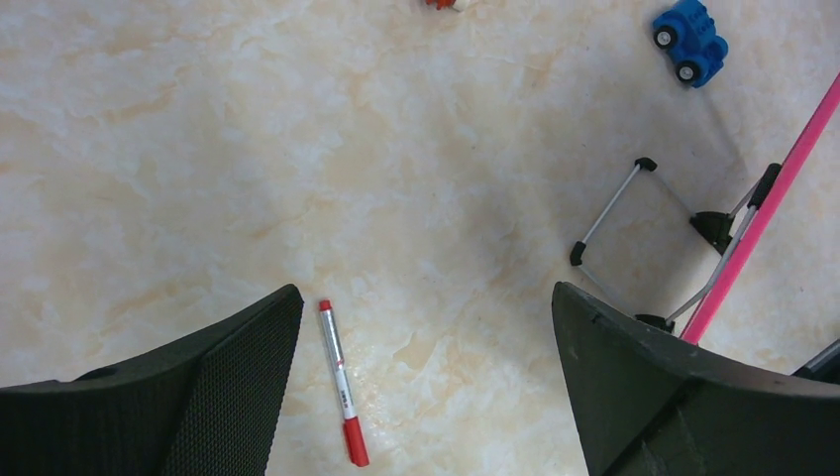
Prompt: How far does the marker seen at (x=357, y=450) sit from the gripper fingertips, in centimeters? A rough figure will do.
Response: Approximately 27 cm.

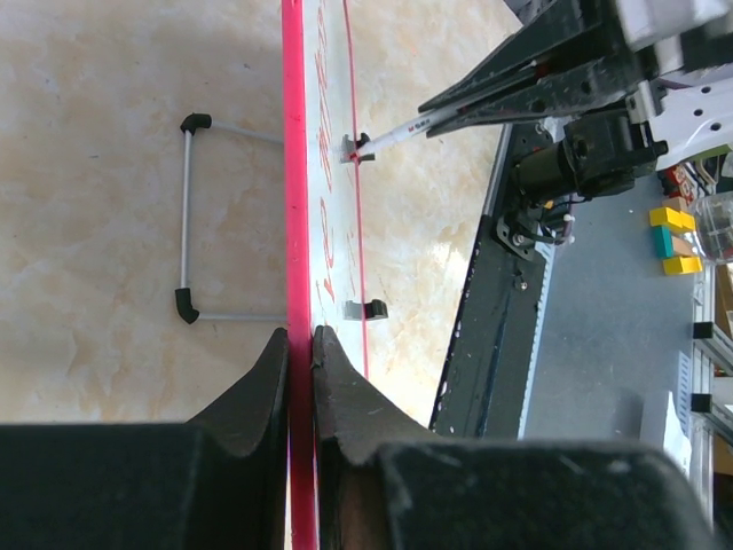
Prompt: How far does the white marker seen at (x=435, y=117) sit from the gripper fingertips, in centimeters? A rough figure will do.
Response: Approximately 23 cm.

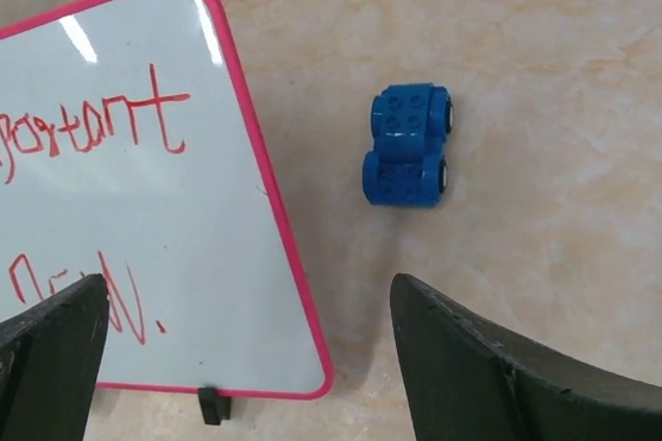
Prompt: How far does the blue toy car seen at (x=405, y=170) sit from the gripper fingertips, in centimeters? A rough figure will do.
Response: Approximately 26 cm.

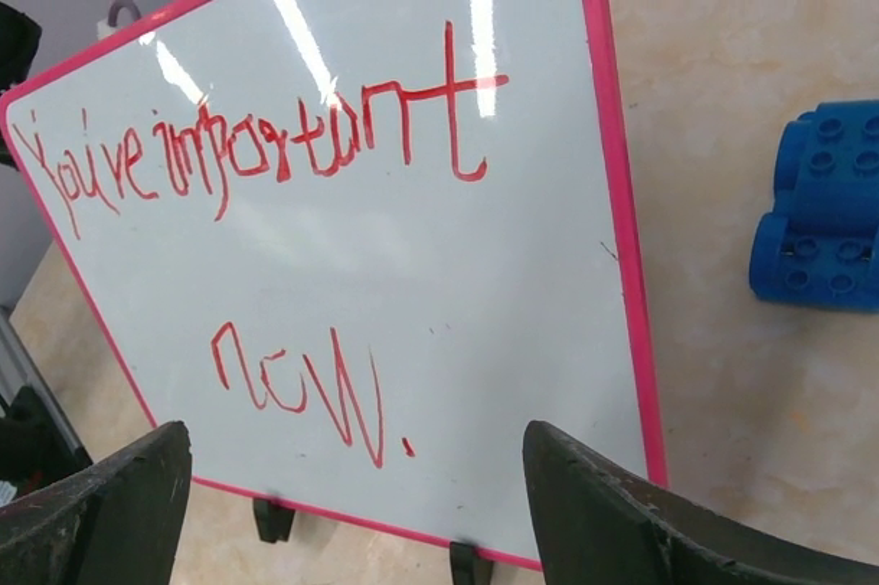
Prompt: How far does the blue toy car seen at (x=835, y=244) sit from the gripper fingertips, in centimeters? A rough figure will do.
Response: Approximately 25 cm.

